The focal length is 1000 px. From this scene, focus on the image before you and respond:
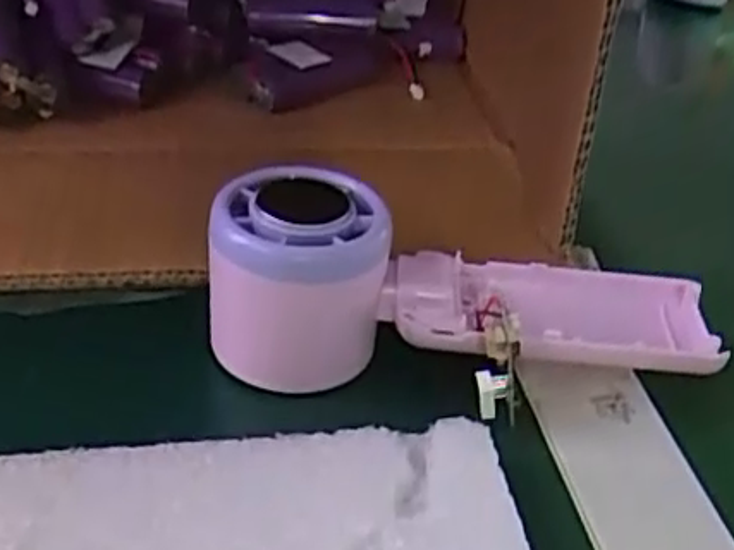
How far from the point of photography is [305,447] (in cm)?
28.6

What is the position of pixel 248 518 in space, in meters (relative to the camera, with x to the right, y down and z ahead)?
(-0.031, 0.063, 0.261)

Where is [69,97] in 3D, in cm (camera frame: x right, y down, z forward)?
(-13.9, -8.3, 47.1)

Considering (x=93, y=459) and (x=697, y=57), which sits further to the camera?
(x=697, y=57)

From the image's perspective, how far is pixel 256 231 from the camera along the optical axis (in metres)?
0.302

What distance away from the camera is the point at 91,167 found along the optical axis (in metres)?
0.431

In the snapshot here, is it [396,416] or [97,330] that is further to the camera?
[97,330]

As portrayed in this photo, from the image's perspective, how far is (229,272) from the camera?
0.303 metres

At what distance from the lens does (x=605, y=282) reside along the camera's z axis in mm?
352

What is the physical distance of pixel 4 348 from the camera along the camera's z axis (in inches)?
13.92

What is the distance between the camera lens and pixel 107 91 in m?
0.483

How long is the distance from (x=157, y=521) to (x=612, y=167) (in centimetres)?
66.5

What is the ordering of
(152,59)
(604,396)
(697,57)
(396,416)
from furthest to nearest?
(697,57) → (152,59) → (604,396) → (396,416)

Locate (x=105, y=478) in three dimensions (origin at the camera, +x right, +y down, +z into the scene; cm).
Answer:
(-7.1, 5.5, 27.3)

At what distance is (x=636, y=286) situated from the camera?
13.82 inches

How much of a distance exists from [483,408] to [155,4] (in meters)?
0.292

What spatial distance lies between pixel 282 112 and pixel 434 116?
0.254 ft

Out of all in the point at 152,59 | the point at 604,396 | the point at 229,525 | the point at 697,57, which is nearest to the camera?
the point at 229,525

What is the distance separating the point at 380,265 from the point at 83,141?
196 millimetres

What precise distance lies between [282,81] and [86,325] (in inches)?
7.67

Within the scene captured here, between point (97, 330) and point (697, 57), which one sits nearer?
point (97, 330)

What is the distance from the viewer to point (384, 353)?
327 mm
